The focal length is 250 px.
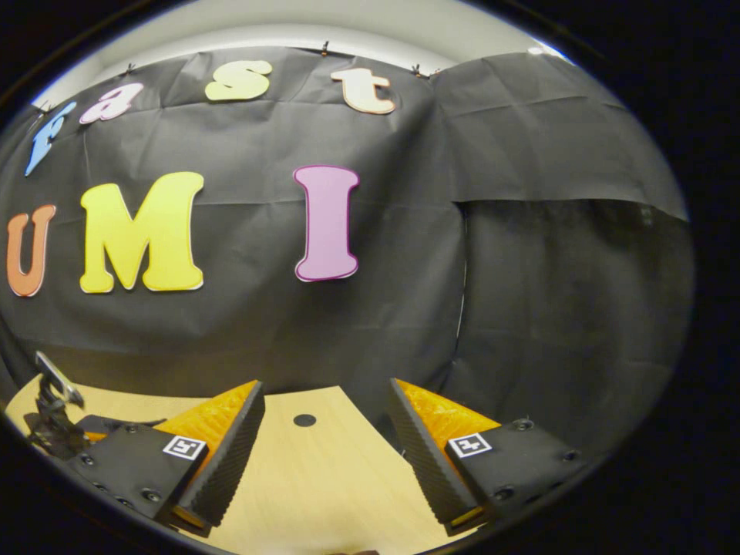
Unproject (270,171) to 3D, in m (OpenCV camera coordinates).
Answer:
(-0.242, -0.312, 0.540)

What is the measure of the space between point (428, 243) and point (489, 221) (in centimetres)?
22.6

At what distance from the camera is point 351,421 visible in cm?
51.7

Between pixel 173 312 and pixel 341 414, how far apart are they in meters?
0.52

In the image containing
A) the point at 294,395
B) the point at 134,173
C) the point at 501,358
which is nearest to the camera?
the point at 134,173

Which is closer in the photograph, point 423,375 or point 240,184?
point 240,184

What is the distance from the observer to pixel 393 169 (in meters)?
0.67

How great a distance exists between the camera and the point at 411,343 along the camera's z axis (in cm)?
76.6

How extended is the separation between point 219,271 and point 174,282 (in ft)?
0.39

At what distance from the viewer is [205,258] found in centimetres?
47.8

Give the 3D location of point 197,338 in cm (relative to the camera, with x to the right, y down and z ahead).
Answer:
(-41.5, 17.0, 48.1)

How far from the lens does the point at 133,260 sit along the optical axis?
1.252 feet

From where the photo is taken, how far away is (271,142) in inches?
21.19

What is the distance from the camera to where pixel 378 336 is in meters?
0.74

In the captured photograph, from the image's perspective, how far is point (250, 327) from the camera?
21.69 inches

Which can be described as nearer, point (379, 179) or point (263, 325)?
point (263, 325)

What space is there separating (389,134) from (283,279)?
589 mm

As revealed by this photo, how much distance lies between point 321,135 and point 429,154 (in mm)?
361

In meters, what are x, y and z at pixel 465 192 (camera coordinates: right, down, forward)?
(0.321, -0.310, 0.725)

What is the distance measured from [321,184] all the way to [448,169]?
0.46 metres

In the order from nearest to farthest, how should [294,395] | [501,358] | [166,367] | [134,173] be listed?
1. [134,173]
2. [166,367]
3. [294,395]
4. [501,358]

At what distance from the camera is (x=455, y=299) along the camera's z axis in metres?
0.81

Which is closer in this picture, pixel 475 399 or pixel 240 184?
pixel 240 184
